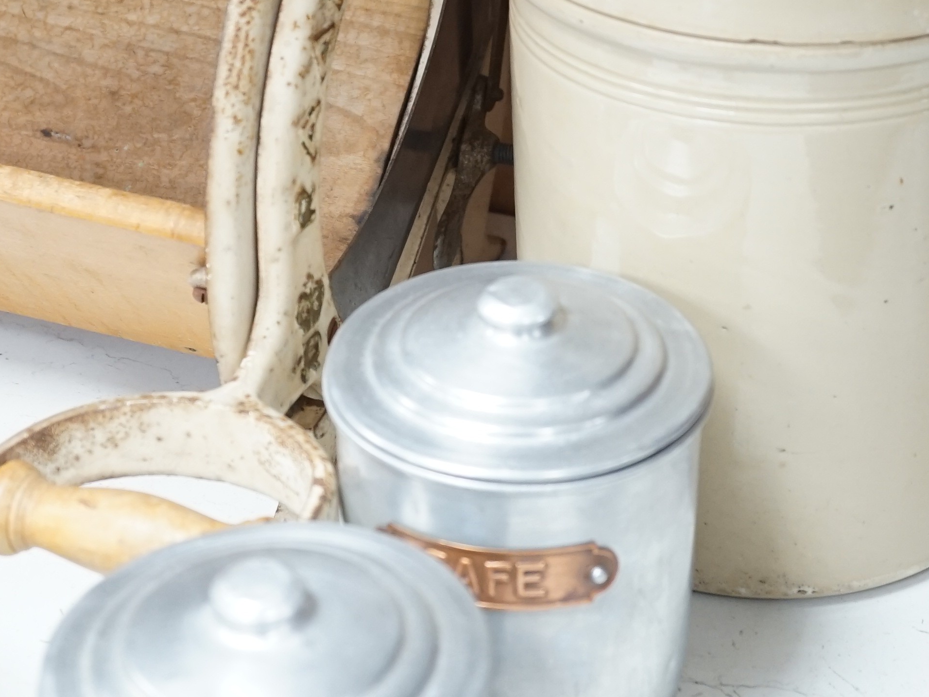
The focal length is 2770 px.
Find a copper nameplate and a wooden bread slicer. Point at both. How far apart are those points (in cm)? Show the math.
Copper nameplate: pixel (523, 571), depth ≈ 85.6 cm
Wooden bread slicer: pixel (24, 125), depth ≈ 120.9 cm
Offset in the image plane ≈ 25.2 cm
Depth offset = 120.9 − 85.6 = 35.3 cm
Straight-line distance = √(offset in the image plane² + depth offset²) = √(25.2² + 35.3²) = 43.4 cm
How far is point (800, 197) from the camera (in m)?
0.907
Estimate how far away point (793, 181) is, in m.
0.904
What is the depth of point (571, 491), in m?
0.846
